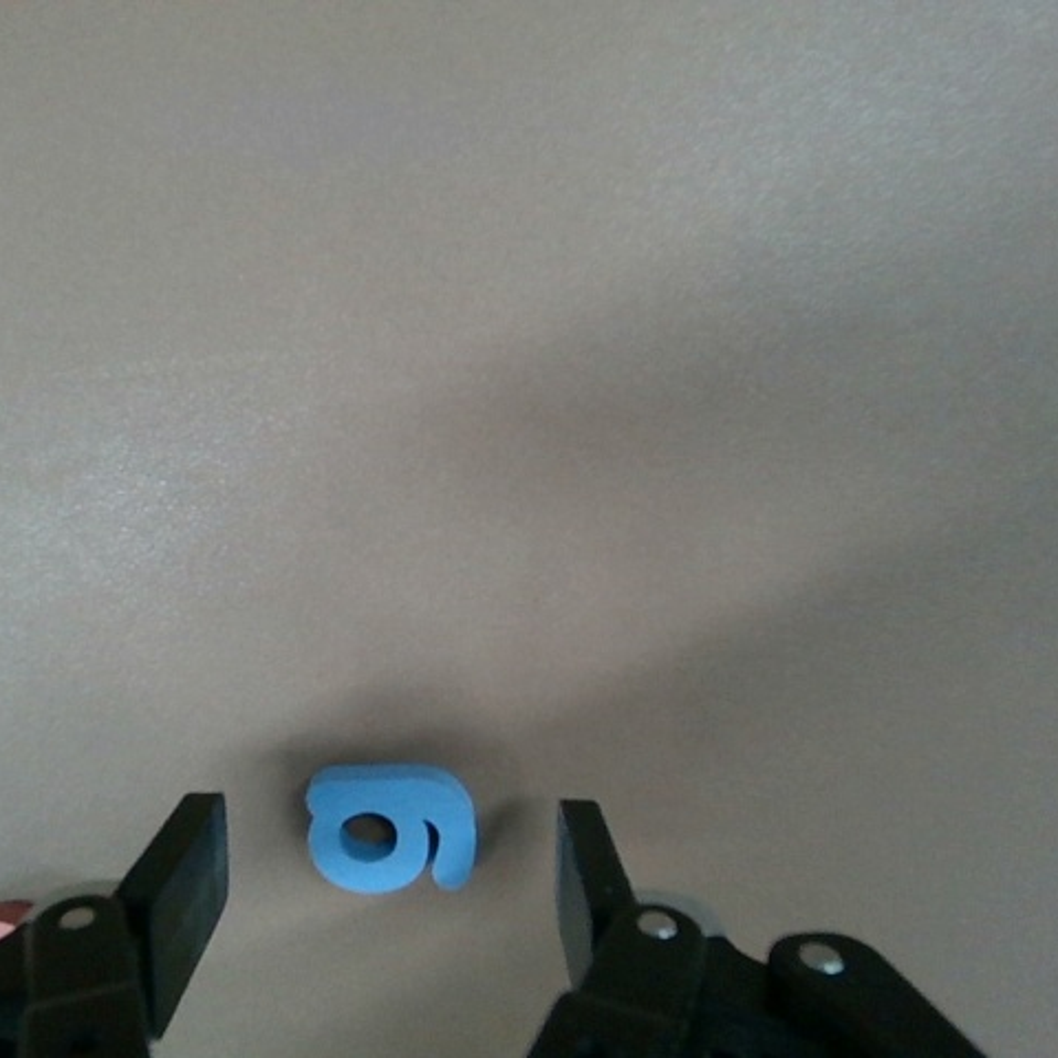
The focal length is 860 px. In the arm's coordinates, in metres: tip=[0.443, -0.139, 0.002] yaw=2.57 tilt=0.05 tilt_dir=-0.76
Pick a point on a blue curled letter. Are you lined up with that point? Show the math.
Blue curled letter: at (415, 794)
Where the gripper would land: (390, 856)
Gap right in the image ≈ 0.005 m
Gap up in the image ≈ 0.013 m
Image right, in the arm's axes = (cos(yaw), sin(yaw)) = (cos(2.57), sin(2.57)) = (-0.841, 0.541)
Image up, in the arm's axes = (-sin(yaw), cos(yaw)) = (-0.541, -0.841)
Move = gap right · image right + gap up · image up = 0.005 · (-0.841, 0.541) + 0.013 · (-0.541, -0.841) = (-0.011, -0.008) m
Goal = tip + move = (0.443, -0.139) + (-0.011, -0.008) = (0.432, -0.147) m
Distance to move = √((-0.011)² + (-0.008)²) = 0.014 m
Lined up (within 0.02 m)? 0.014 < 0.02, so yes
